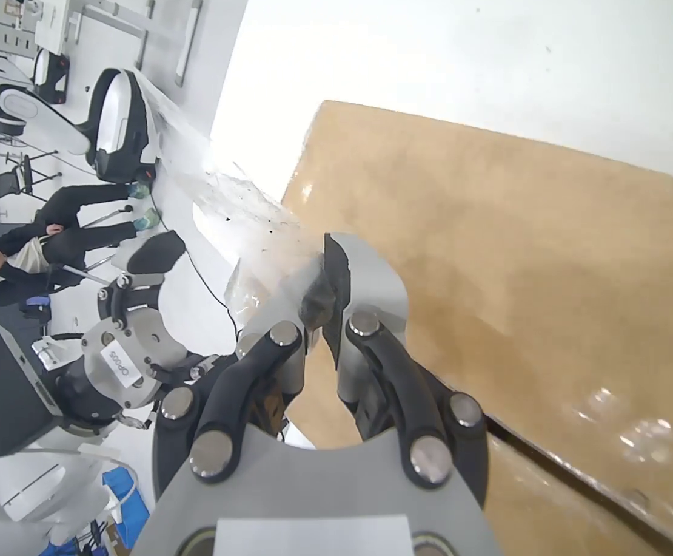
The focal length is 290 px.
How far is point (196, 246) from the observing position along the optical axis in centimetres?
168.3

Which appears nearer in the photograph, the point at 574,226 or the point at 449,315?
the point at 574,226

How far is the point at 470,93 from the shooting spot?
0.270 metres

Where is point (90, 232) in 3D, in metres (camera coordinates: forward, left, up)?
(1.673, 1.503, 0.268)

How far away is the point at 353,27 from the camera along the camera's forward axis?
0.330m

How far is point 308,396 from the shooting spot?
0.714 feet

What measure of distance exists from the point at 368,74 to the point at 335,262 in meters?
0.321

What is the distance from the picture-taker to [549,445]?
0.412 ft

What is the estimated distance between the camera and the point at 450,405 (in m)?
0.072

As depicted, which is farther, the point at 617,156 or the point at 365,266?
the point at 617,156

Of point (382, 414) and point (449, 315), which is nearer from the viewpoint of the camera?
point (382, 414)

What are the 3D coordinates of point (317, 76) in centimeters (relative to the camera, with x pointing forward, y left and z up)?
(37.1, 2.8, 27.2)

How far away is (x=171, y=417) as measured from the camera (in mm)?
67

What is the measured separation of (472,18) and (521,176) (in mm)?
252

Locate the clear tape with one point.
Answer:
(241, 214)

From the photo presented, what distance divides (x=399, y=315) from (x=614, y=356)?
3.60 inches

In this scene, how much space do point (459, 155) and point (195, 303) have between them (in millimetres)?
1870

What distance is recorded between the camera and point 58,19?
3.508 feet
